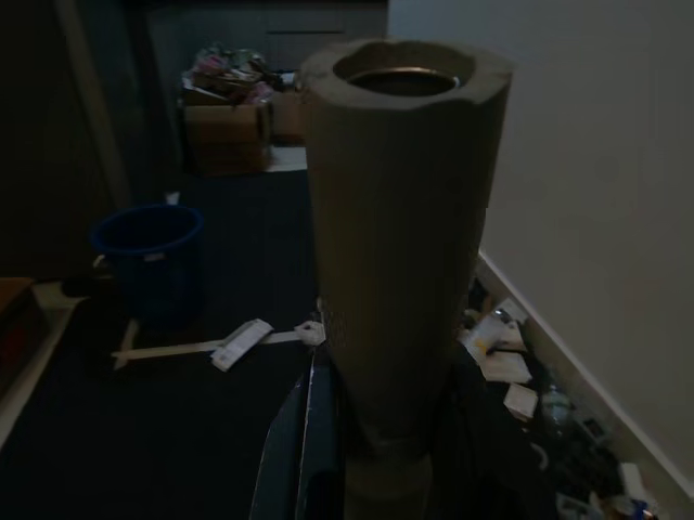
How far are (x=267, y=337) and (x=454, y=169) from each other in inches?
37.54

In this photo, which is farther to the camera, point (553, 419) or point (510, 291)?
point (510, 291)

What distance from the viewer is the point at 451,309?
66 mm

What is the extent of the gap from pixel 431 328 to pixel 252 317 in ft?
3.299

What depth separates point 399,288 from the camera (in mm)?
61

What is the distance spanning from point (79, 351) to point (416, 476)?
1.041 metres

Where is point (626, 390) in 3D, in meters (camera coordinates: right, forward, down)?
(0.455, 0.722, 0.223)

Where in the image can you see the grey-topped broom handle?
(401, 248)

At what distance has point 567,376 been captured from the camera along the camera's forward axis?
0.830 metres

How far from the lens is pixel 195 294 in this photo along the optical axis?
3.305ft

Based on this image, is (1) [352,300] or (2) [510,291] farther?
(2) [510,291]

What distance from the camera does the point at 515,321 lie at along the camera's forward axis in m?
0.939

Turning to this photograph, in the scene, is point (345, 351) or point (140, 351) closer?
point (345, 351)

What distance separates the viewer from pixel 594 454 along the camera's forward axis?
69.3 cm

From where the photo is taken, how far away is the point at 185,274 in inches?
37.72

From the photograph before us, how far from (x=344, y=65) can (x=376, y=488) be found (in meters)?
0.079

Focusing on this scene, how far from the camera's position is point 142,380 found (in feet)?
2.859

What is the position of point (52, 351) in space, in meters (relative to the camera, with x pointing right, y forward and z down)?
(-0.628, 0.941, 0.207)
